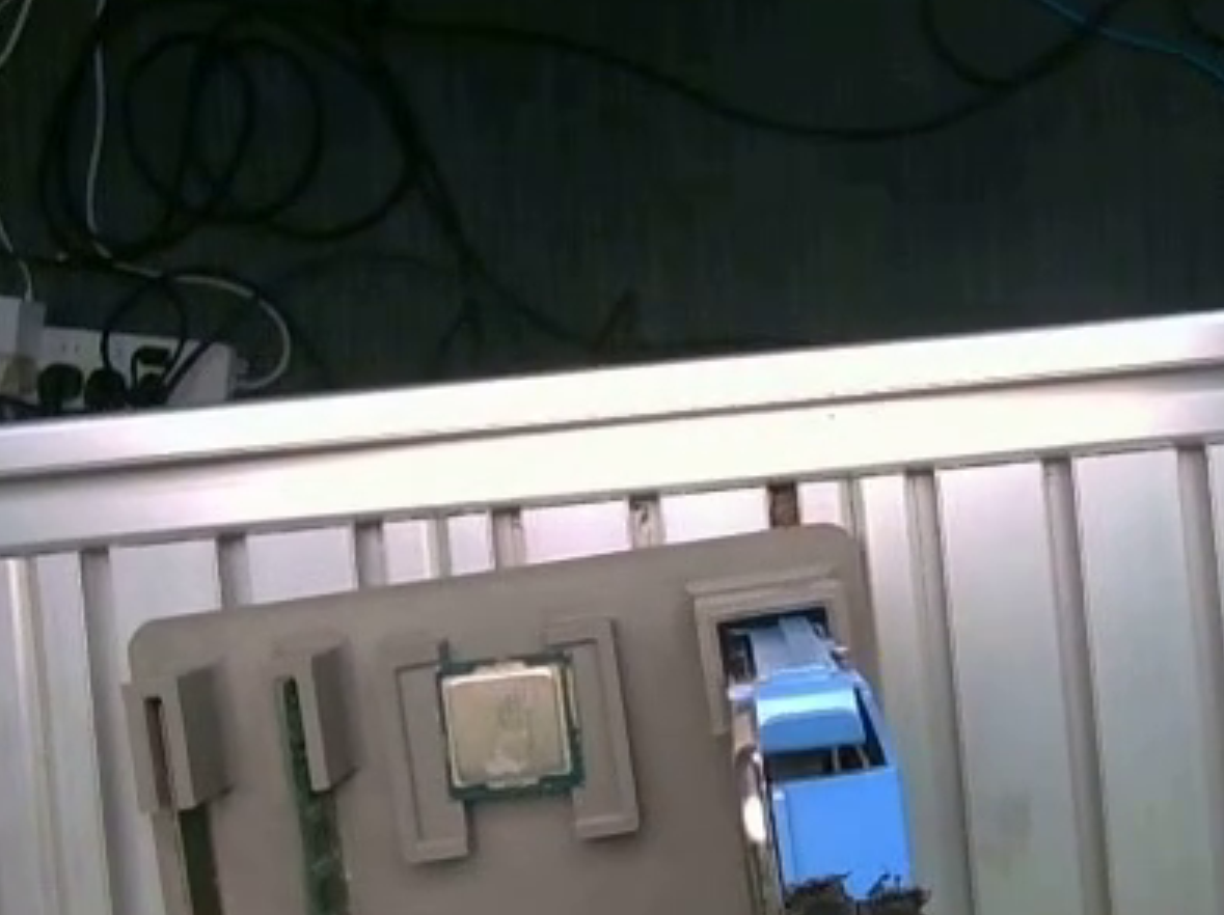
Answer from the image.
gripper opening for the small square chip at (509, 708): 35 millimeters
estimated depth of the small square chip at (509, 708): 333 millimeters
